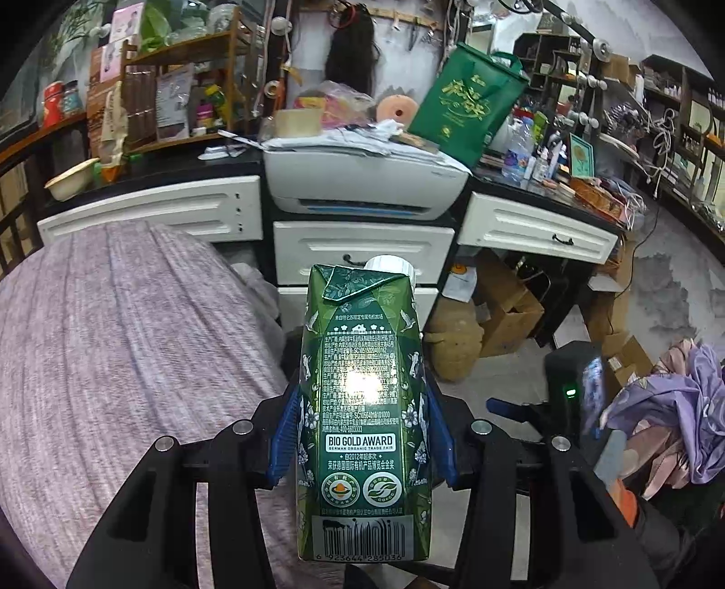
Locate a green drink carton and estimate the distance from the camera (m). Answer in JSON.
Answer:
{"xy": [363, 408], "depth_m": 0.087}

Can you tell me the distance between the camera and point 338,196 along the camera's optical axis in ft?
1.703

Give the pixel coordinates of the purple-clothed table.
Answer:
[113,345]

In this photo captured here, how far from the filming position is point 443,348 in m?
0.932

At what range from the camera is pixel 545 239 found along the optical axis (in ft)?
2.295

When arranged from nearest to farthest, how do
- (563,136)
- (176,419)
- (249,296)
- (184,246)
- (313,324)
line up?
(313,324), (176,419), (249,296), (184,246), (563,136)

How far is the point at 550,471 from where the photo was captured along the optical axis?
53 millimetres

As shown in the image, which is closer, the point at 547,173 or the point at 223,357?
the point at 223,357

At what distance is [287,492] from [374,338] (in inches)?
4.32

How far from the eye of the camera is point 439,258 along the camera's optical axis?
696 millimetres

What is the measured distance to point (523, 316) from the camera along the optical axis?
98.1 cm

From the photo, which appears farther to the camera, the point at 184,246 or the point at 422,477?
the point at 184,246

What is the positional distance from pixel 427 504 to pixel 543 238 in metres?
0.852

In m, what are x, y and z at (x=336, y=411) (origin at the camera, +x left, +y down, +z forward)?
(0.009, 0.035, 0.087)

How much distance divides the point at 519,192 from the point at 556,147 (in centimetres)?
50.3

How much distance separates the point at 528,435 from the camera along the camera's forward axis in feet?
2.828

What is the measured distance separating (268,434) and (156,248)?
0.334 m

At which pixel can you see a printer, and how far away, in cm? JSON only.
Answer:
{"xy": [363, 181], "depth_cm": 49.5}

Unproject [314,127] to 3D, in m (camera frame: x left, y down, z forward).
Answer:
(0.102, -0.366, 0.488)

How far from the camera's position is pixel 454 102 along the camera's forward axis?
0.517 meters
